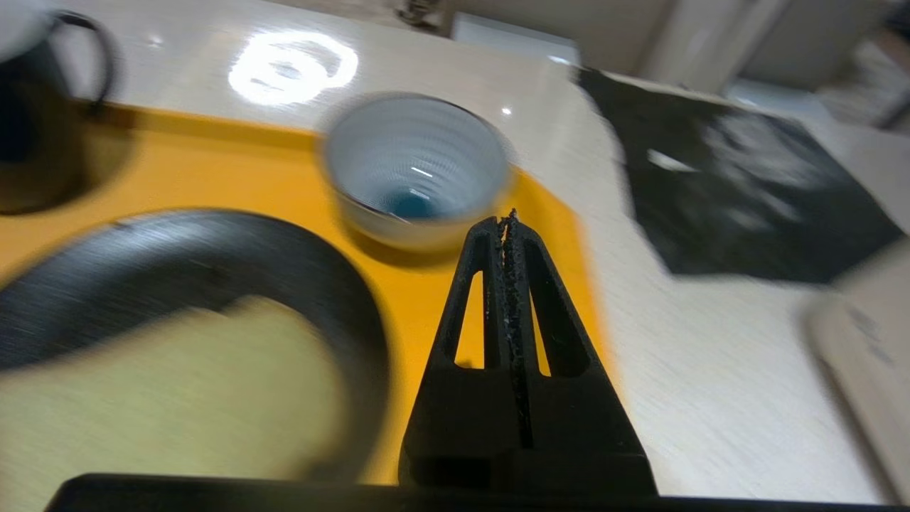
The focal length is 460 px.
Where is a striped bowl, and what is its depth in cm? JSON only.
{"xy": [416, 166], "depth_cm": 31.6}
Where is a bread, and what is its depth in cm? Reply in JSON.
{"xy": [177, 385], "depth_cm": 20.1}
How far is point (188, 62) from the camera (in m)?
0.381
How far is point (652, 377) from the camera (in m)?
0.279
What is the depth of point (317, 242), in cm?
27.0
